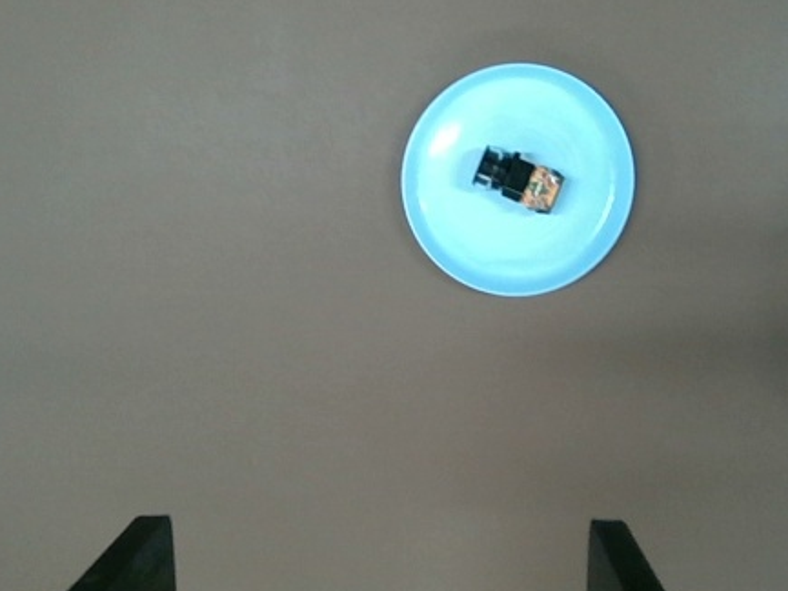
| sideways alignment to the blue plate located at 503,248 | Right: 74 millimeters |
| fingertips to the blue plate located at 503,248 along approach axis | 433 millimeters |
| Gripper-view vertical move to the blue plate located at 503,248 | Up |
